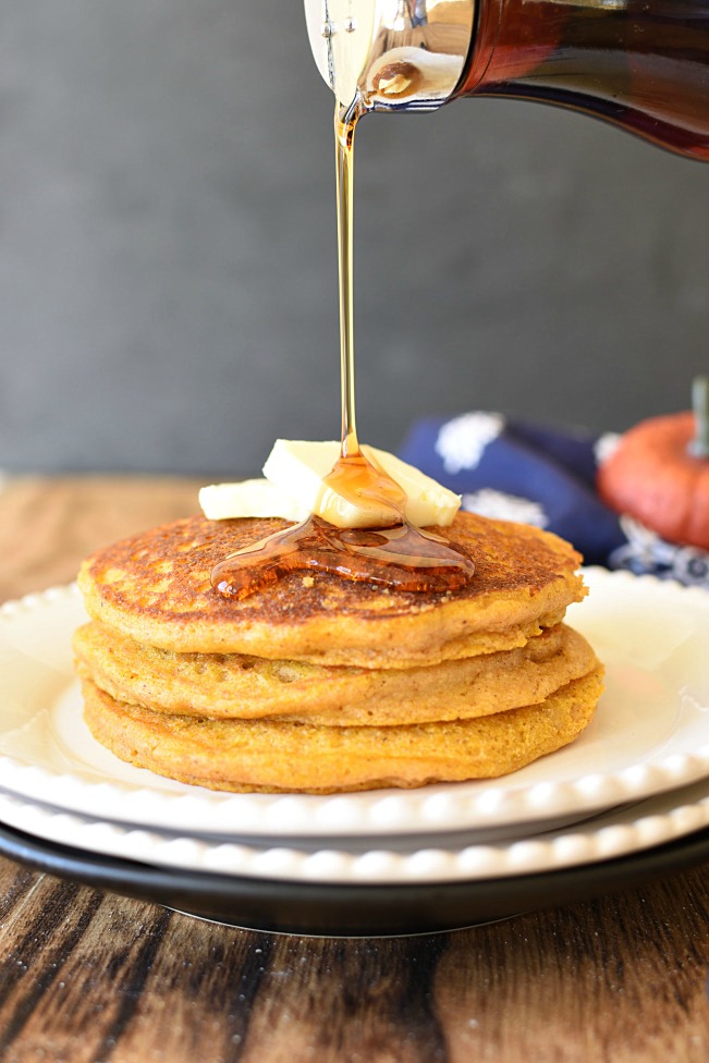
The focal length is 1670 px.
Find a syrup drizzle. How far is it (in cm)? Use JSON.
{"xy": [351, 474], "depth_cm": 40.3}
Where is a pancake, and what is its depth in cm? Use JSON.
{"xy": [331, 686], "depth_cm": 36.3}
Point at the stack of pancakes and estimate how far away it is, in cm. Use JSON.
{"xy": [331, 666], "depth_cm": 36.7}
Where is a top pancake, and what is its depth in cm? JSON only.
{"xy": [331, 605], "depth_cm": 36.7}
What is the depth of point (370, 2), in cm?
35.7
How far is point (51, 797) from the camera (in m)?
0.35
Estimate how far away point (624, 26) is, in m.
0.39
